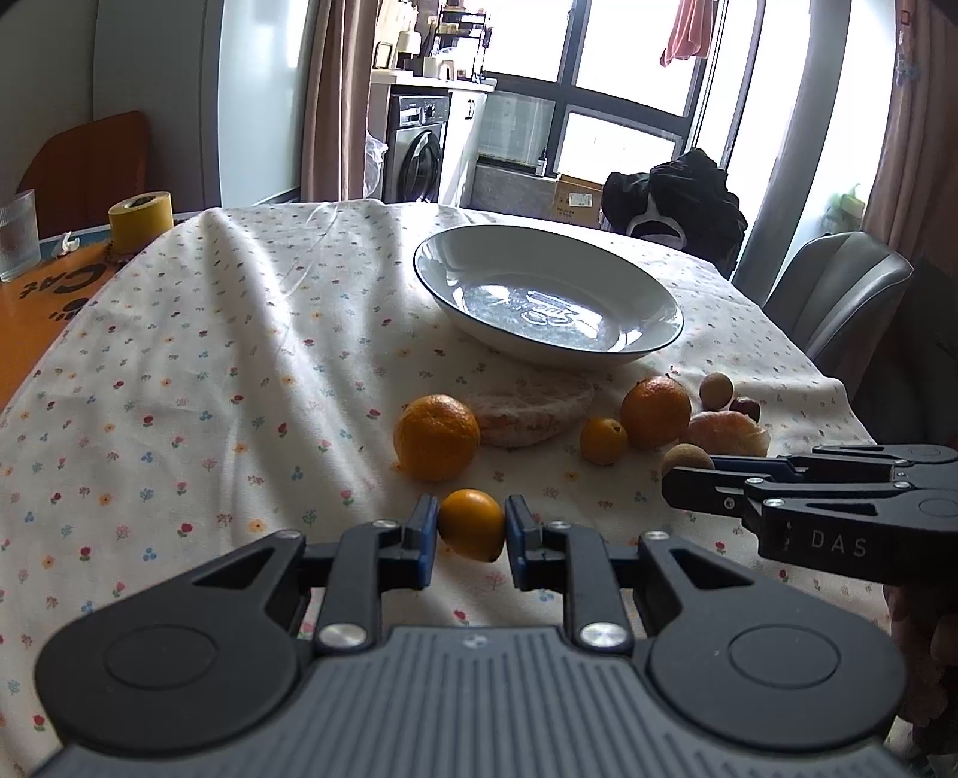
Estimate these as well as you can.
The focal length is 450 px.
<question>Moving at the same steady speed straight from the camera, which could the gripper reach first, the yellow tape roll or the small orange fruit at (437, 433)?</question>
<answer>the small orange fruit</answer>
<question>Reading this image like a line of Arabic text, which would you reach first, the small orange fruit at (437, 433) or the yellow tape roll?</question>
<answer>the small orange fruit</answer>
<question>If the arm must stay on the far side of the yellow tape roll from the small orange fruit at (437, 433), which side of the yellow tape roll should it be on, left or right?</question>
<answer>left</answer>
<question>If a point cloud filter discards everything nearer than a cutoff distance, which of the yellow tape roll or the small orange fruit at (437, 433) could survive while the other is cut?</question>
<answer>the yellow tape roll</answer>
